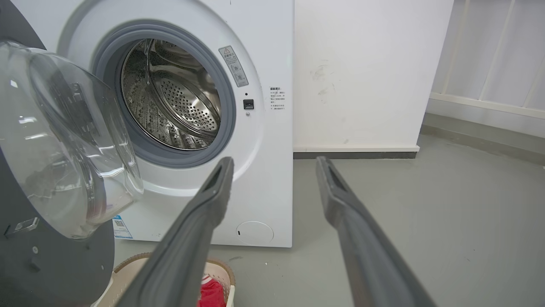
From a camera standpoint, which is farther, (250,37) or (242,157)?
(242,157)

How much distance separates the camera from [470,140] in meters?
1.232

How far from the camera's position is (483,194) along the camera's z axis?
85.5 centimetres

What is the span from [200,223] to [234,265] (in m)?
0.670

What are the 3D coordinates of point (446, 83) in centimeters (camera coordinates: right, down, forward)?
(117.3, -45.5, 135.3)

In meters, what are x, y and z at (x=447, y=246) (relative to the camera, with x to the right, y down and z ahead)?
(0.584, 0.309, 0.664)

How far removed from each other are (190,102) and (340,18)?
2.346 ft

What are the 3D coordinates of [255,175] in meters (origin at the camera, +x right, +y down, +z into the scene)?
(-0.036, 0.059, 0.533)

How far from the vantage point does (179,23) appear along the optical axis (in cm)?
39.9

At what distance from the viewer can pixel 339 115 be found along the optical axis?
105.8 centimetres

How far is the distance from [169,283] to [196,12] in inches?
17.89

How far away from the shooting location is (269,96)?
17.07 inches

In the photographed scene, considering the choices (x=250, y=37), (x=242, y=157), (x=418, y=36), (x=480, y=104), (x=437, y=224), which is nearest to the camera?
(x=250, y=37)

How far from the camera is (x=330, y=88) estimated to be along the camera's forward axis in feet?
3.291

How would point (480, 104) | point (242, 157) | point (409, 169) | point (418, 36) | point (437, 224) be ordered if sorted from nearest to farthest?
1. point (242, 157)
2. point (437, 224)
3. point (418, 36)
4. point (409, 169)
5. point (480, 104)

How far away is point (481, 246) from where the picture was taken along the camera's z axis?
0.651 metres

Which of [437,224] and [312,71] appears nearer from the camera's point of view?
[437,224]

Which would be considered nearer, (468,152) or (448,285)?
(448,285)

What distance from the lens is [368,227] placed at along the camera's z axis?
7.1 cm

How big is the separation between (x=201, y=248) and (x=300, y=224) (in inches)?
29.92

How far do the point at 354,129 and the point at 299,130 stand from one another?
28.2 centimetres

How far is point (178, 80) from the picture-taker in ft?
2.735

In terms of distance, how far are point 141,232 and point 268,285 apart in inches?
17.39
